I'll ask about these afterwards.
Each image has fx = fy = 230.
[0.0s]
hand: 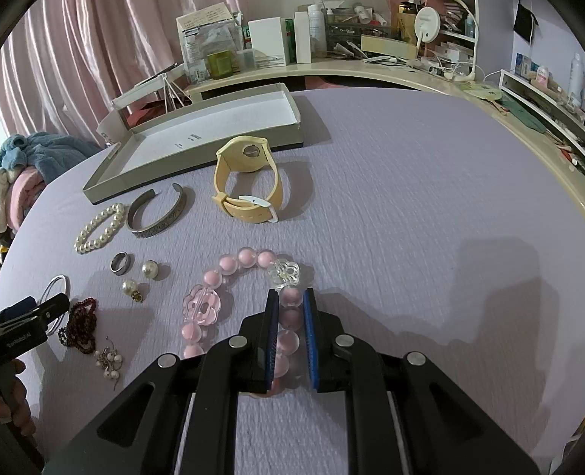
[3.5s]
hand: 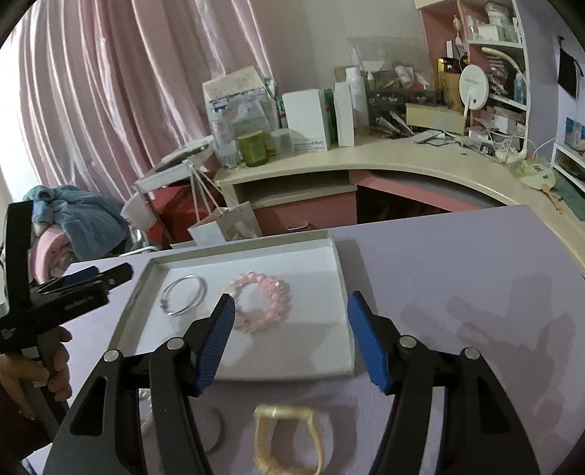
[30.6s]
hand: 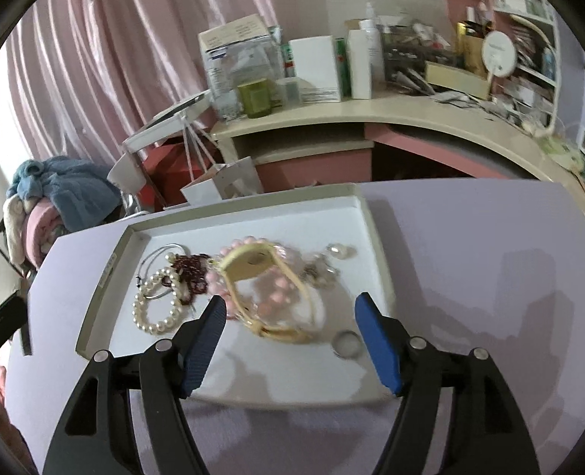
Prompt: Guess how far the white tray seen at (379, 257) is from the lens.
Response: 169 millimeters

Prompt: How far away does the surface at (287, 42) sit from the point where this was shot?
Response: 595 millimeters

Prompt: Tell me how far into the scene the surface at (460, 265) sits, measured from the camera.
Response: 164 millimeters

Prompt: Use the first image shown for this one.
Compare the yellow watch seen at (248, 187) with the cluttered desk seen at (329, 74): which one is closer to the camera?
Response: the yellow watch

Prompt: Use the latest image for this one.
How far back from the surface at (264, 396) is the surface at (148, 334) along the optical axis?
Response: 45 millimeters

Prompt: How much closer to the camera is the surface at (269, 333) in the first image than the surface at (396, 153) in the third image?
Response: 482 millimeters

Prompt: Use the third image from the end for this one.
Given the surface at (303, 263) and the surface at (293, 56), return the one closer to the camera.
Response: the surface at (303, 263)

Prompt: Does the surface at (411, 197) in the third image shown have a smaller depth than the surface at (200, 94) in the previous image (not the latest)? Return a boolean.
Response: true

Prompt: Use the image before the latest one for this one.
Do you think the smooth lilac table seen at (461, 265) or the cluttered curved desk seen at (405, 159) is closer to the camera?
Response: the smooth lilac table

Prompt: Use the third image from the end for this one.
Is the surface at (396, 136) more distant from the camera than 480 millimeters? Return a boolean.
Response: false

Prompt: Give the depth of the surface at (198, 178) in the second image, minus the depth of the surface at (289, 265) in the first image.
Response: 426 millimeters

